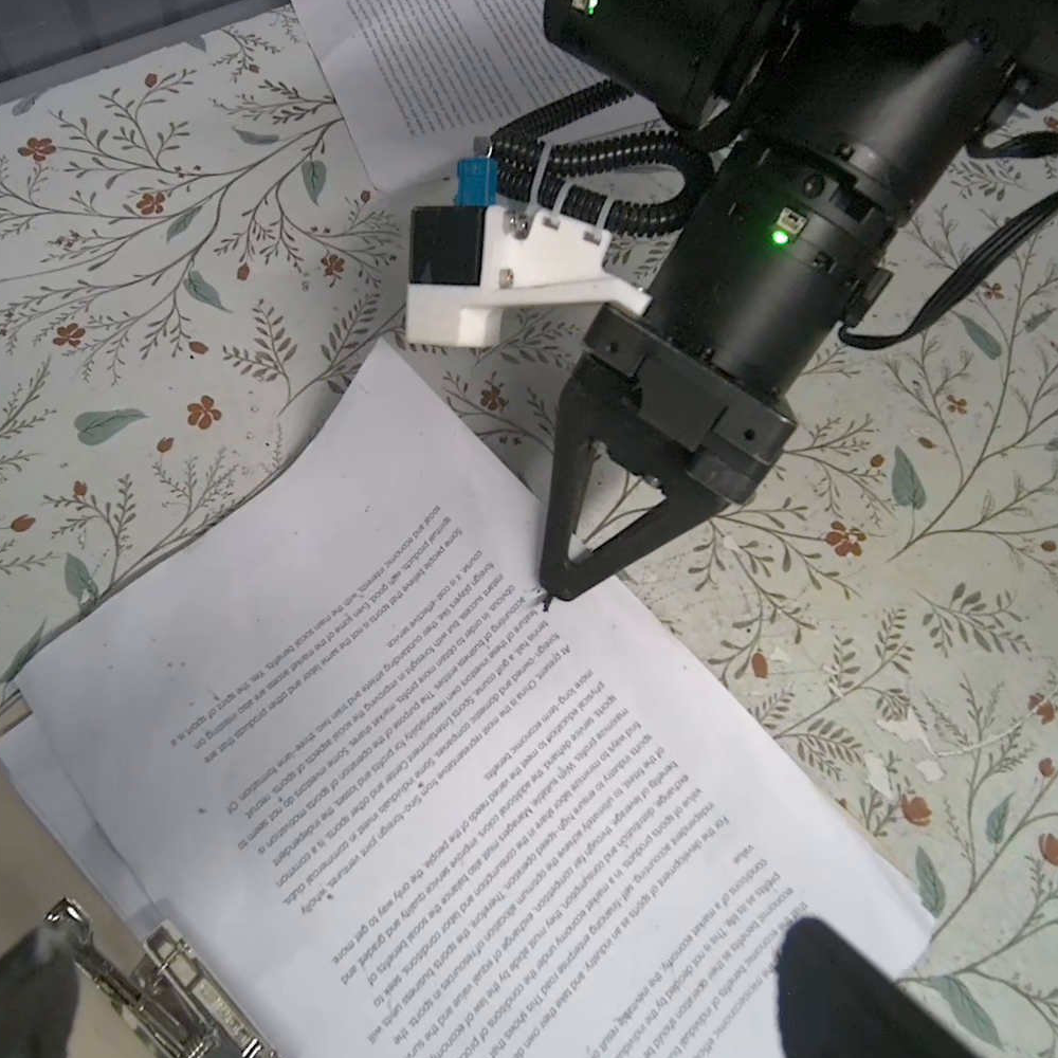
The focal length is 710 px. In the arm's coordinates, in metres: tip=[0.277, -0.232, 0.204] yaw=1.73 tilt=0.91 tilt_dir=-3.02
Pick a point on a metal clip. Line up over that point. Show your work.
Metal clip: at (202, 1009)
Where the gripper would land: (394, 935)
Offset right in the image ~ -0.064 m
Offset up in the image ~ -0.020 m
Image right, in the arm's axes = (cos(yaw), sin(yaw)) = (cos(1.73), sin(1.73)) = (-0.159, 0.987)
Image up, in the arm's axes = (-sin(yaw), cos(yaw)) = (-0.987, -0.159)
Move = offset right * image right + offset up * image up = -0.064 * (-0.159, 0.987) + (-0.020) * (-0.987, -0.159) = (0.030, -0.060) m
New position = tip + move = (0.277, -0.232) + (0.030, -0.060) = (0.307, -0.292) m
Length of the move = sqrt(0.030**2 + (-0.060)**2) = 0.067 m
Lined up to begin with (within 0.02 m)? 0.067 >= 0.02, so no
